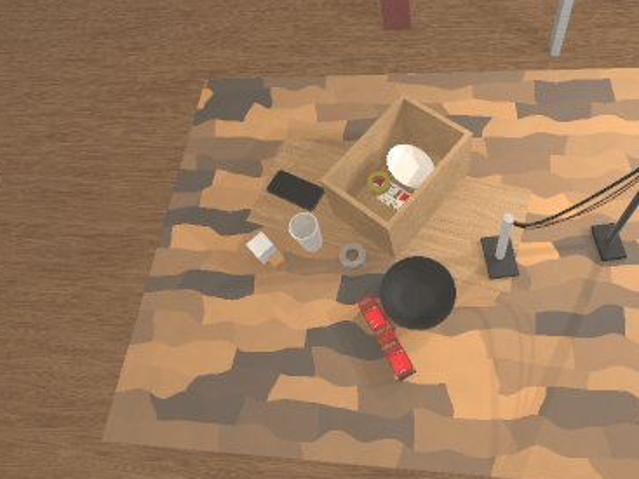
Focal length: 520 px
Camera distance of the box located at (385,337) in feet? Around 3.7 feet
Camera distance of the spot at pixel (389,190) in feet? Around 4.1 feet
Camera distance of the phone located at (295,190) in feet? Around 4.5 feet
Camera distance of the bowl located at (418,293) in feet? Around 3.9 feet
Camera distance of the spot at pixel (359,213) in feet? Around 3.8 feet
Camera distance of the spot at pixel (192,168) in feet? Around 4.8 feet
